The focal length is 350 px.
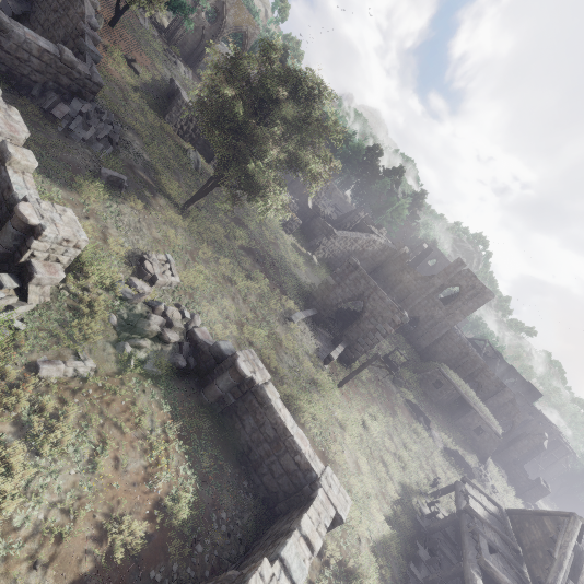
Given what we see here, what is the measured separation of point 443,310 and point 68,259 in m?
42.1

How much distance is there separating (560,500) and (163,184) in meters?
98.1

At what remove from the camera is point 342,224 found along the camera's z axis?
50.9m

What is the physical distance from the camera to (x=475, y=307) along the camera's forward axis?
4231 cm

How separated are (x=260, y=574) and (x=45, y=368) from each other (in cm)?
646

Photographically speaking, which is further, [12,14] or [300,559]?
[12,14]

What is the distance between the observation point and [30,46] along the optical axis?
1336cm

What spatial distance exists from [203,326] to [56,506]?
8.38 meters

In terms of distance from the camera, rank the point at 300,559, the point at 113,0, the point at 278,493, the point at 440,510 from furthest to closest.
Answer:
the point at 113,0, the point at 440,510, the point at 278,493, the point at 300,559

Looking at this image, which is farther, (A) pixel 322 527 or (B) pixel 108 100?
(B) pixel 108 100

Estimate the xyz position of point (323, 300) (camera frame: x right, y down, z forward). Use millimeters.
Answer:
(2295, 611, 26583)

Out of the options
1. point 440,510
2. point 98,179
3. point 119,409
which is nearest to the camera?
point 119,409

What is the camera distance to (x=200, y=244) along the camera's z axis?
19.3 meters

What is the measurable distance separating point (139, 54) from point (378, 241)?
30522 mm

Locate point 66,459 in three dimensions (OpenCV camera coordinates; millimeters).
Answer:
(-4915, 3646, 7322)

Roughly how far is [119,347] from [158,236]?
705cm

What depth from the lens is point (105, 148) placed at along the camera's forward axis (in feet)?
54.9

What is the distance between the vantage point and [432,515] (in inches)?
801

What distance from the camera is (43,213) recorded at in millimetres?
8588

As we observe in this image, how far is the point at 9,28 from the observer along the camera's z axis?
12.5 metres

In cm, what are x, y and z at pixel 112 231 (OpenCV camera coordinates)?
(-712, -240, 1344)

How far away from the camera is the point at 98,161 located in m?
15.8

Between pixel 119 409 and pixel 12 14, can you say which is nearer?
pixel 119 409
